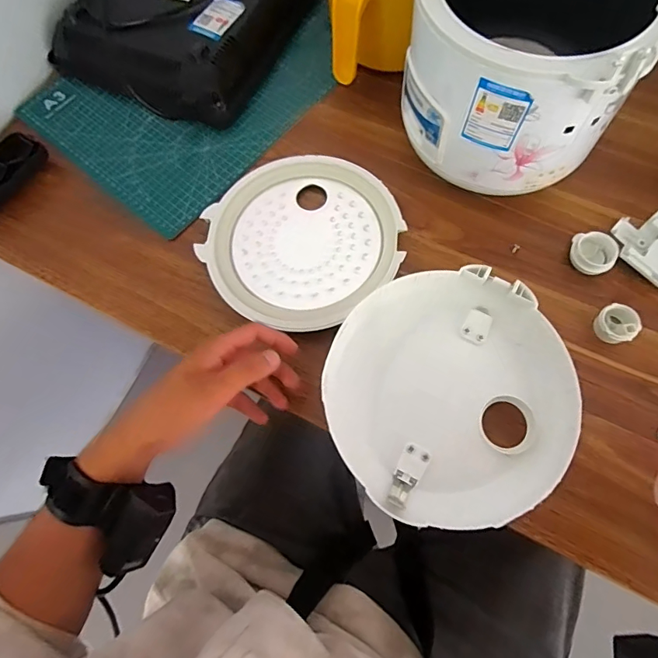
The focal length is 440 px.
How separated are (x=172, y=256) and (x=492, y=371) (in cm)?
35.2

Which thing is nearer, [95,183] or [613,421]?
[613,421]

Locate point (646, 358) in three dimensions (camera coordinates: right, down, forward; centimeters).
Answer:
(30.1, 2.7, 40.7)

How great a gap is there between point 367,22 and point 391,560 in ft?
1.995

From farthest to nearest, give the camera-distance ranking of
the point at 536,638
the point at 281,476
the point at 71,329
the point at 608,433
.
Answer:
the point at 71,329
the point at 281,476
the point at 536,638
the point at 608,433

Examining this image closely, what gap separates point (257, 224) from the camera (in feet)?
1.574

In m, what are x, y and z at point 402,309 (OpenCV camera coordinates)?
(0.067, -0.019, 0.399)

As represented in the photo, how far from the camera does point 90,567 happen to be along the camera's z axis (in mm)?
370

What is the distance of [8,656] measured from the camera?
0.978 feet

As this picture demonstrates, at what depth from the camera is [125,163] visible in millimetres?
530

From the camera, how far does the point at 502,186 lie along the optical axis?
431 mm

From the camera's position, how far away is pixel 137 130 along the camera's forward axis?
21.47 inches

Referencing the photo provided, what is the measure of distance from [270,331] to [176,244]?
0.597 feet

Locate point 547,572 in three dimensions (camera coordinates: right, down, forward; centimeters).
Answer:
(24.6, 27.2, 50.1)

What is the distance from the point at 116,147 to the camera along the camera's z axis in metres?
0.539

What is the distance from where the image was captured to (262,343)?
1.290 feet

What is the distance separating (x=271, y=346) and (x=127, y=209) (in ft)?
0.840

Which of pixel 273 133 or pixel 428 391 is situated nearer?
pixel 428 391

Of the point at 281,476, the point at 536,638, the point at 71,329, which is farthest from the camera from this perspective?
the point at 71,329

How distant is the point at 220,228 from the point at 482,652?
52.1cm

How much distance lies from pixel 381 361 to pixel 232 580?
0.289 m

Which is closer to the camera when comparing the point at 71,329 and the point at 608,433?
the point at 608,433

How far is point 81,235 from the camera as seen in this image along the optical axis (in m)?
0.503
